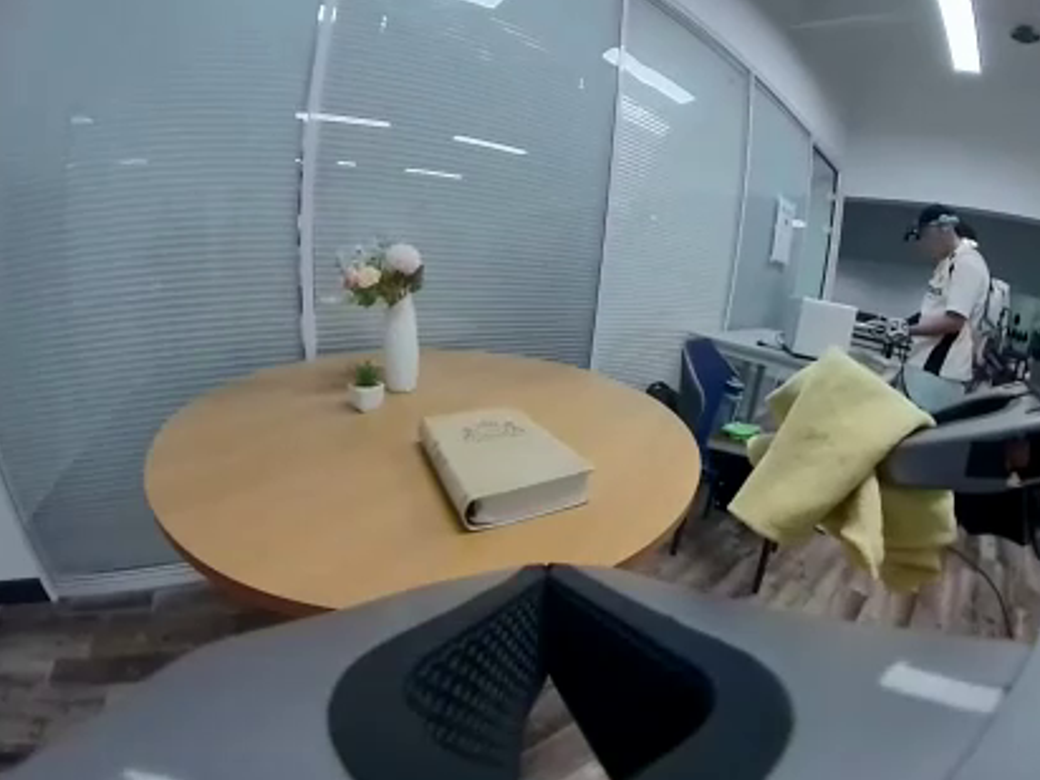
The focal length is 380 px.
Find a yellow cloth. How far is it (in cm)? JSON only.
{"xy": [836, 412], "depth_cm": 17.4}
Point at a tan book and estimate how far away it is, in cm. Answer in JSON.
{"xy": [503, 470], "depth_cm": 41.3}
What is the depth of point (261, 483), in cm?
39.7
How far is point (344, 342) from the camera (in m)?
1.046
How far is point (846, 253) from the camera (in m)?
3.251
